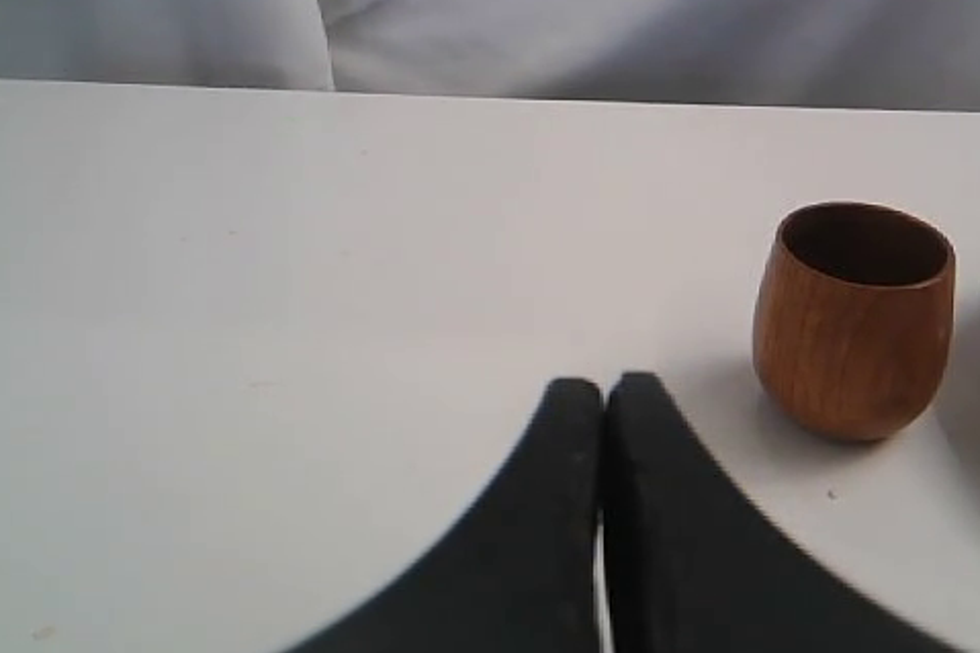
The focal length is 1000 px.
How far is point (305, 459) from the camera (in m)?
0.39
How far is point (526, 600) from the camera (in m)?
0.07
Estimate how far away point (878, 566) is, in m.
0.35
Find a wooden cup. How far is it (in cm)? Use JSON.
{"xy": [856, 295], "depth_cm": 35.7}
